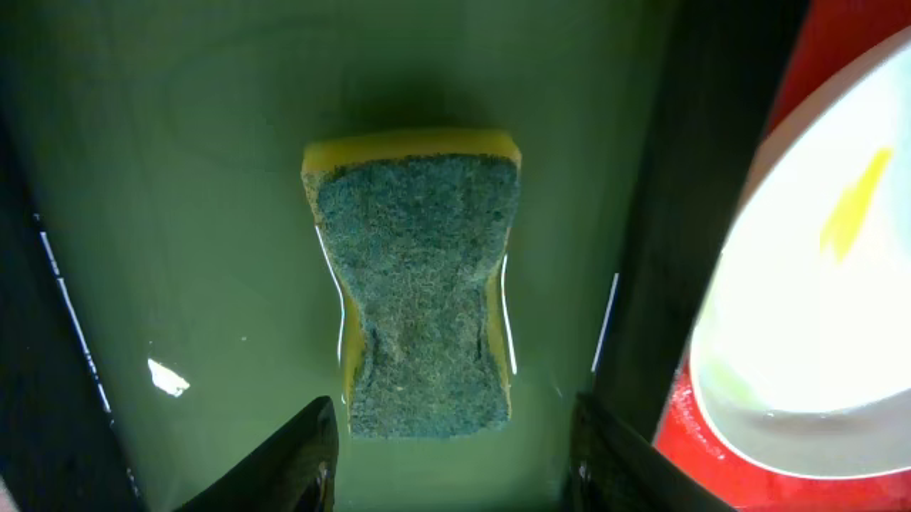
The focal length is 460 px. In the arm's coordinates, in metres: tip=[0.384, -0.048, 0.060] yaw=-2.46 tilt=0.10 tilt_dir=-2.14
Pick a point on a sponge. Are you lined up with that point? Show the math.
Sponge: pixel (413, 191)
Spot straight below the gripper: (440, 317)
Offset right in the image ≈ -0.007 m
Offset up in the image ≈ 0.038 m
Image right, in the arm's axes = (cos(yaw), sin(yaw)) = (cos(-2.46), sin(-2.46)) = (-0.777, -0.630)
Image up, in the arm's axes = (-sin(yaw), cos(yaw)) = (0.630, -0.777)
Move = offset right × image right + offset up × image up = -0.007 × (-0.777, -0.630) + 0.038 × (0.630, -0.777) = (0.029, -0.025) m
Target = tip + move = (0.384, -0.048) + (0.029, -0.025) = (0.413, -0.073) m
Length of the move = √(0.029² + (-0.025)²) = 0.038 m
Lined up (within 0.02 m)? 0.038 ≥ 0.02, so no
